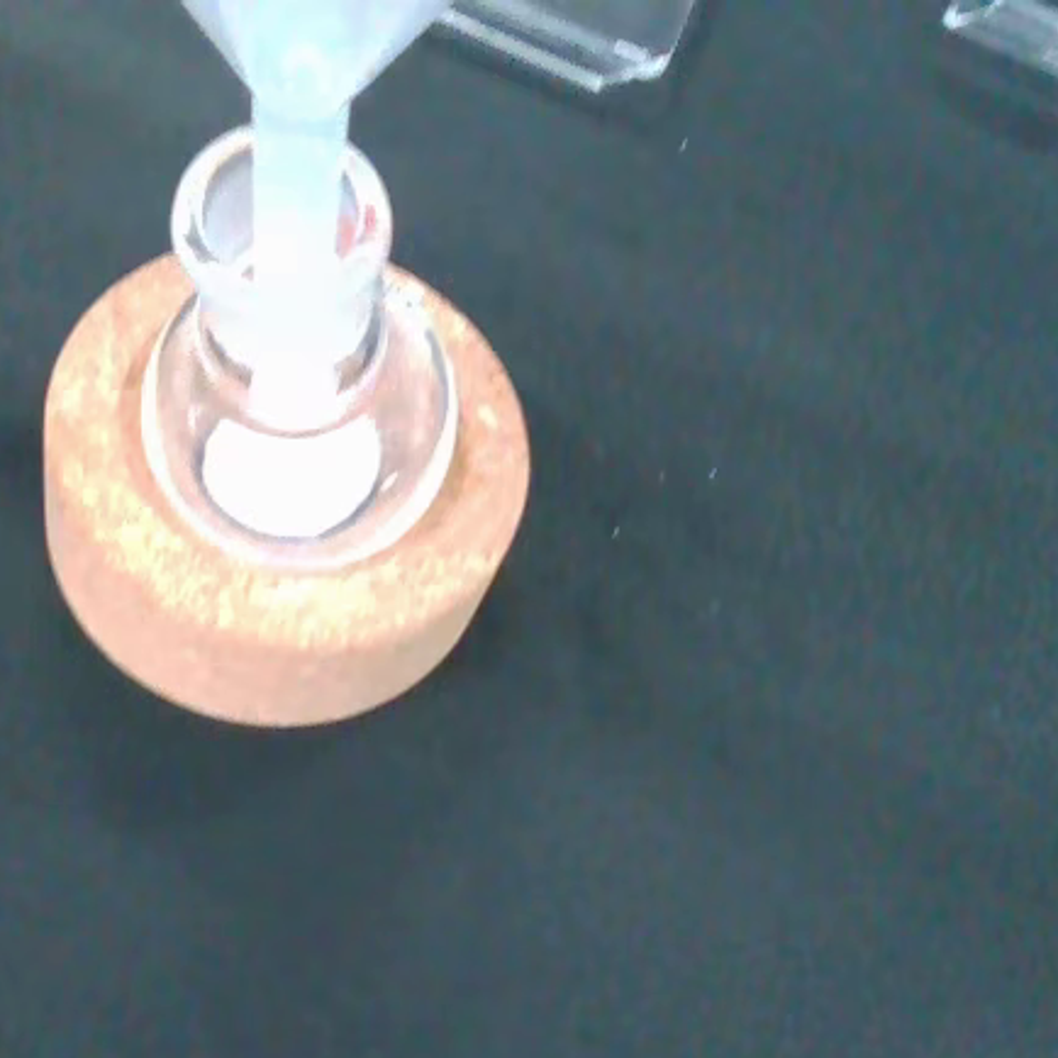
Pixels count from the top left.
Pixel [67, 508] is 1.0 inches above the table.
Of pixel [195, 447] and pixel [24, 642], pixel [24, 642] is lower.
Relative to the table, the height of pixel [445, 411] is 1.3 inches.
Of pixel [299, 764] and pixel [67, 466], pixel [299, 764] is lower.
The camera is 8.9 inches above the table.
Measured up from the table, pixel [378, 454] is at 1.3 inches.
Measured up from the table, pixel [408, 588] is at 1.1 inches.
